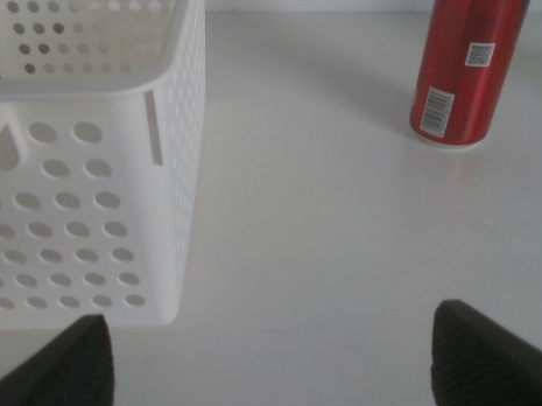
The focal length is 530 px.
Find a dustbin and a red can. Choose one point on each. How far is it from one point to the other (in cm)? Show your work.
Dustbin: at (40, 163), depth ≈ 20.3 cm
Red can: at (465, 70), depth ≈ 33.0 cm
Offset across the image ≈ 22.2 cm
Depth offset = 33.0 - 20.3 = 12.7 cm
Total distance = √(offset across the image² + depth offset²) = √(22.2² + 12.7²) = 25.6 cm
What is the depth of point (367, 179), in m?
0.355
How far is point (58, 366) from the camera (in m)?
0.090
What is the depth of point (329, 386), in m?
0.236
